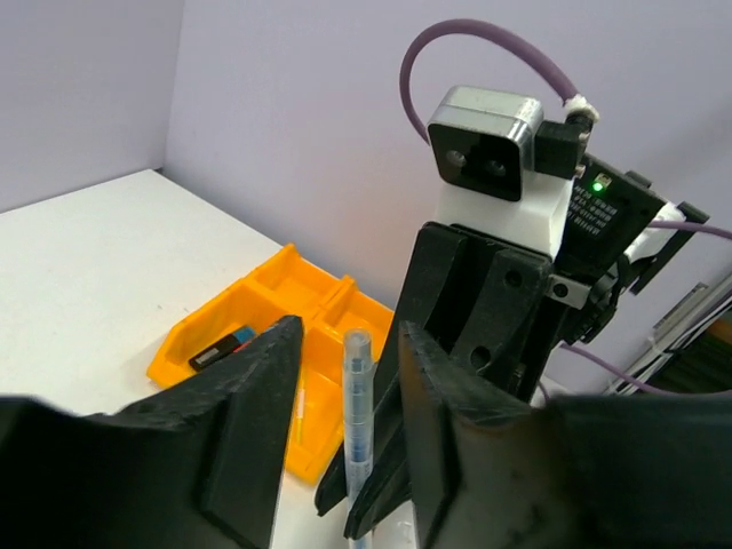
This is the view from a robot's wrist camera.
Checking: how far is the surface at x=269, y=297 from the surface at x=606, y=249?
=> 48.3 cm.
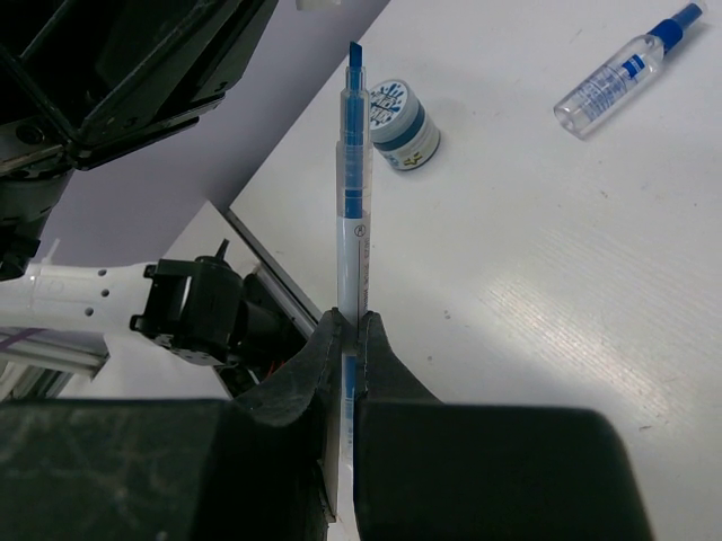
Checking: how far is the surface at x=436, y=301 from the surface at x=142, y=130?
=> 30.2 cm.
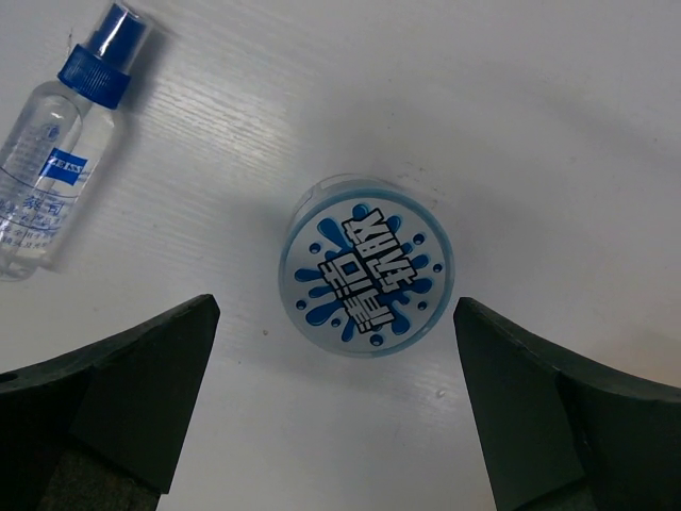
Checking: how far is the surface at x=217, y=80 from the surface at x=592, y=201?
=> 20.1 cm.
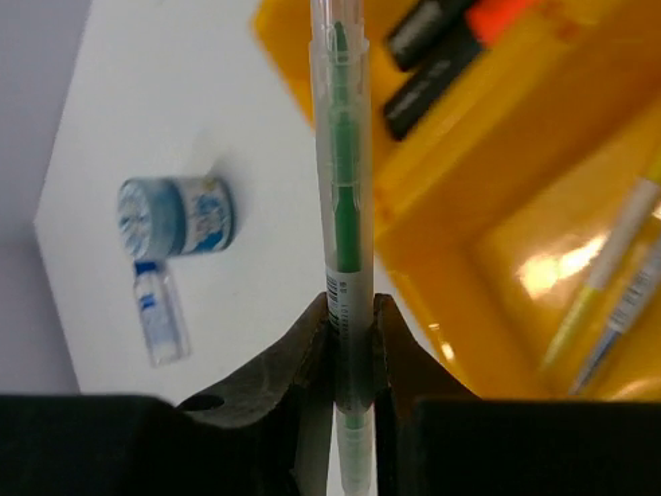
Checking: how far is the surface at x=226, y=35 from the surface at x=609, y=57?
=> 31.5 cm.
